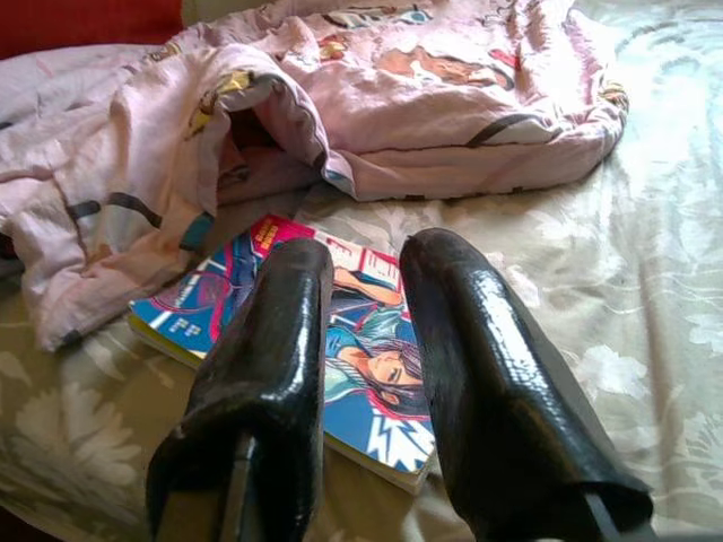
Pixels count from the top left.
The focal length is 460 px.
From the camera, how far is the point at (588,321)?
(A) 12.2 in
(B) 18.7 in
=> (A) 12.2 in
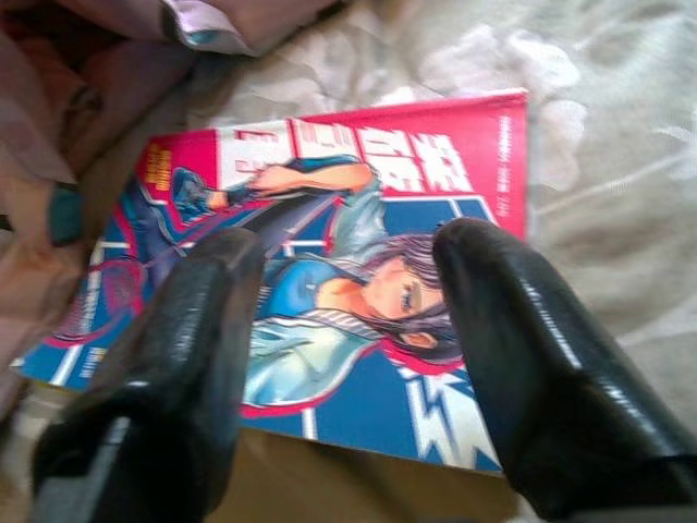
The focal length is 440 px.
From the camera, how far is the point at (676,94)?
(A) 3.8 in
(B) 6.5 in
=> (B) 6.5 in
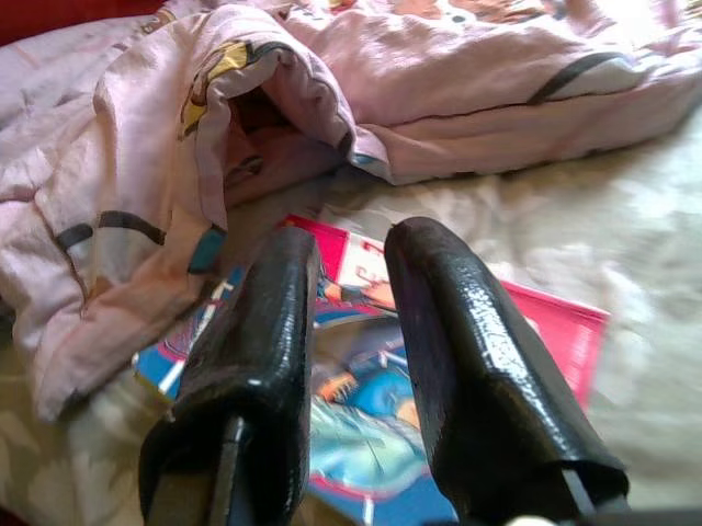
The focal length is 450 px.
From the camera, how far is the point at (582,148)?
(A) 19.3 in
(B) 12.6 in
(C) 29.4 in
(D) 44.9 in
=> (B) 12.6 in
